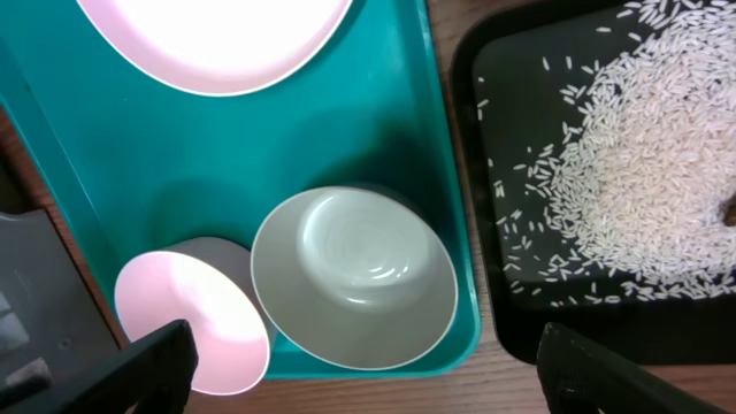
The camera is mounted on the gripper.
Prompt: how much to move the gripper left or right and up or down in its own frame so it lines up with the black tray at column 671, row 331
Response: right: 18.3 centimeters; down: 9.0 centimeters

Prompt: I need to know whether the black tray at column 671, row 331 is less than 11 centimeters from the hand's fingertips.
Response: nope

